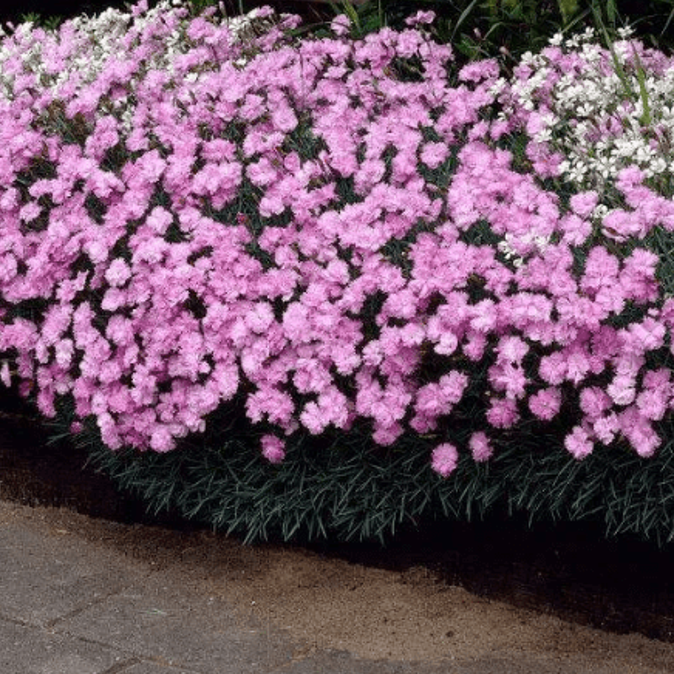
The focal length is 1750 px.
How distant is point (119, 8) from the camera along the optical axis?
7477 millimetres

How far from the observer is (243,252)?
13.2ft

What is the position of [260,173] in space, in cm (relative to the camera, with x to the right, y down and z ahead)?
(-18, -39, 415)

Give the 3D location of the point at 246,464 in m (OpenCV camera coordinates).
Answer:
(-0.21, 0.30, 4.13)

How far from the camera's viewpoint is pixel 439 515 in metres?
3.99

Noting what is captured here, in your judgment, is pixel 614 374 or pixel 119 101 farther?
pixel 119 101

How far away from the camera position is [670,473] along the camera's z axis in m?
3.57

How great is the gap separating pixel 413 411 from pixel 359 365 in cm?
17

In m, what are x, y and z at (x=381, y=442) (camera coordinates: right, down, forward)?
(0.09, 0.23, 3.74)

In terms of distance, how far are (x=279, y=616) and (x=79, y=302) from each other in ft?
3.06

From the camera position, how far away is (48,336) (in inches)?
164

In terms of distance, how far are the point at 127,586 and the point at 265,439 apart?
1.82 feet

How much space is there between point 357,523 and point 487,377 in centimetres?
49

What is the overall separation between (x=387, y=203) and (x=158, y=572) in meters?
1.08

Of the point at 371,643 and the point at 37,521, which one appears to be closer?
the point at 371,643

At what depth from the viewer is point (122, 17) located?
5.32m

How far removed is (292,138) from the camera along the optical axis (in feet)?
14.6

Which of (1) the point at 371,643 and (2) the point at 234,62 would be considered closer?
(1) the point at 371,643

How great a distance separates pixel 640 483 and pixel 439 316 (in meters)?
0.54

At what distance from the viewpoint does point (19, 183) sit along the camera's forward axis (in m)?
4.57

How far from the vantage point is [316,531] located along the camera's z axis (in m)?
4.20
